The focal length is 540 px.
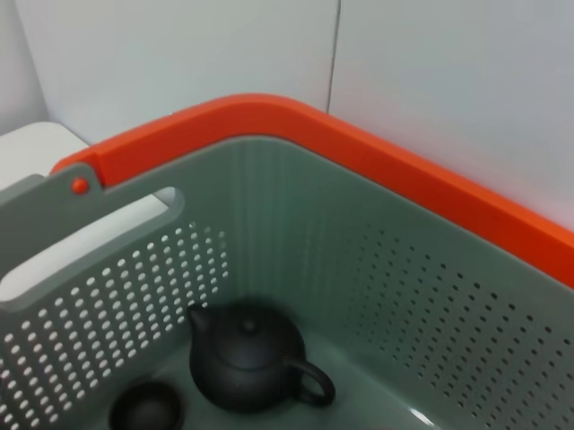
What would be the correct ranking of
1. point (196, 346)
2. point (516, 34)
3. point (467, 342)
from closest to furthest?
point (516, 34), point (467, 342), point (196, 346)

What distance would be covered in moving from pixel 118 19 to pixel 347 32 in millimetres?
230

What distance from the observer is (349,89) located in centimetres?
33.8

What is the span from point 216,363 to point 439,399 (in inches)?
6.08

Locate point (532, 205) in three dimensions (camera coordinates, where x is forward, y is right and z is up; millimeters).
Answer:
(289, 126, 6)

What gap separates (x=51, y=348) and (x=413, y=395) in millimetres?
244

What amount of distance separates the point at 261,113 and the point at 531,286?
18.1cm

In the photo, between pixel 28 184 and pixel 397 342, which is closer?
pixel 28 184

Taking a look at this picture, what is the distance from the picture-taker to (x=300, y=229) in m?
0.373

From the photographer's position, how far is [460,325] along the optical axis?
0.327m

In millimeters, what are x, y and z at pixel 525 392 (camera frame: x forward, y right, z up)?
(317, 134, -101)

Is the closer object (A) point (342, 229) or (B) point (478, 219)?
(B) point (478, 219)

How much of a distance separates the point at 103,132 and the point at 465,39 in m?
0.412

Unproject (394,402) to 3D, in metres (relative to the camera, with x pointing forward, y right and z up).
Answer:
(0.400, 0.074, -0.135)

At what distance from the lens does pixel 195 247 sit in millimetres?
370

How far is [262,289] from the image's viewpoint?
430 mm

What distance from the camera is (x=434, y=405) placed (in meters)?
0.382

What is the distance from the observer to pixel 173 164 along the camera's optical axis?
0.319 metres

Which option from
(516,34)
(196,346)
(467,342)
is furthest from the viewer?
(196,346)

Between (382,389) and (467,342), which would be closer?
(467,342)

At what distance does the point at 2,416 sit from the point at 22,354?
0.042 meters

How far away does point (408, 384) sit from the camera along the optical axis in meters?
0.390

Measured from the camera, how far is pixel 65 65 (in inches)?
21.77
